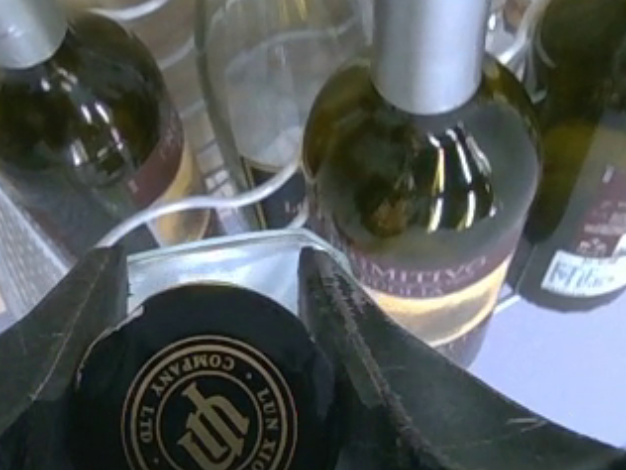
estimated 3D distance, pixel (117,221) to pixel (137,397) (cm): 23.6
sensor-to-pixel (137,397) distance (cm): 9.8
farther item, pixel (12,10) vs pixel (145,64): pixel (145,64)
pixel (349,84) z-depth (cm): 25.4
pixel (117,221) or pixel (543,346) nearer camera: pixel (117,221)
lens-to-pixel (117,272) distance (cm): 13.5
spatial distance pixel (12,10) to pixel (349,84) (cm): 10.3
